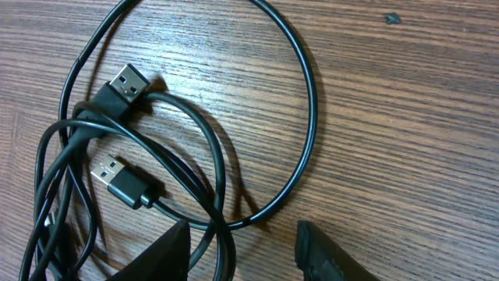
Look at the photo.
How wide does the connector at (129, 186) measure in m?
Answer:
approximately 0.013 m
